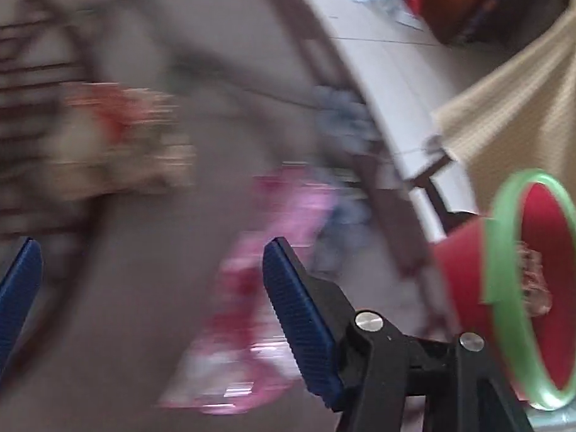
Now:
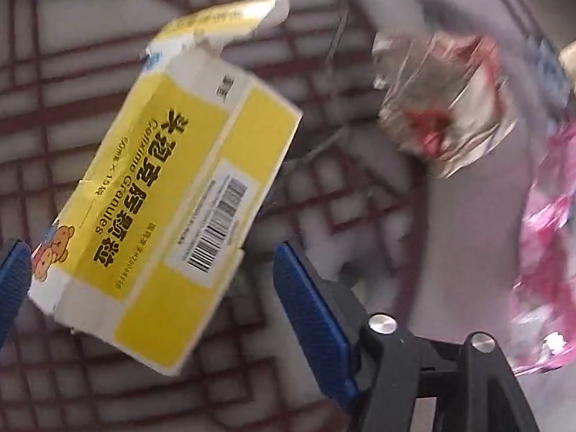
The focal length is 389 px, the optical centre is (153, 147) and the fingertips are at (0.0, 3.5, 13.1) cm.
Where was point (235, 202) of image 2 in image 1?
out of view
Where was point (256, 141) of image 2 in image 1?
out of view
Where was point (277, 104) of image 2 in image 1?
out of view
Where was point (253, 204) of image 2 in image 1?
out of view
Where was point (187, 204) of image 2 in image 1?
out of view
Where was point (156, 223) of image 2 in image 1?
out of view
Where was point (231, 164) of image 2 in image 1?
out of view
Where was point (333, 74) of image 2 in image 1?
[40, 119]
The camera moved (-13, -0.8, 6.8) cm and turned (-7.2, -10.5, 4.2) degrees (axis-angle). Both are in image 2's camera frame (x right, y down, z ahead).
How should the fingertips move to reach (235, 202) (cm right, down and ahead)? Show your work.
Match in image 1: out of view, so can't triangulate
Depth by eye ≈ 14.1 cm
Right of the camera = (x - centre x) · depth / focal length = (235 - 153) · 14.1 / 389 = 3.0 cm
Down from the camera = (y - centre y) · depth / focal length = (202 - 147) · 14.1 / 389 = 2.0 cm
Offset = (right, down, depth) - fingertips = (3.0, 2.0, 14.1) - (0.0, 3.5, 13.1) = (3.0, -1.5, 1.0) cm
If I closed now, would that point be between the fingertips? maybe
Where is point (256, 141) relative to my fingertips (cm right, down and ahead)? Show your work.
Match in image 1: out of view, so can't triangulate
Depth by eye ≈ 14.8 cm
Right of the camera = (x - centre x) · depth / focal length = (256 - 153) · 14.8 / 389 = 3.9 cm
Down from the camera = (y - centre y) · depth / focal length = (141 - 147) · 14.8 / 389 = -0.2 cm
Offset = (right, down, depth) - fingertips = (3.9, -0.2, 14.8) - (0.0, 3.5, 13.1) = (3.9, -3.7, 1.7) cm
If I closed now, would that point be between the fingertips? no
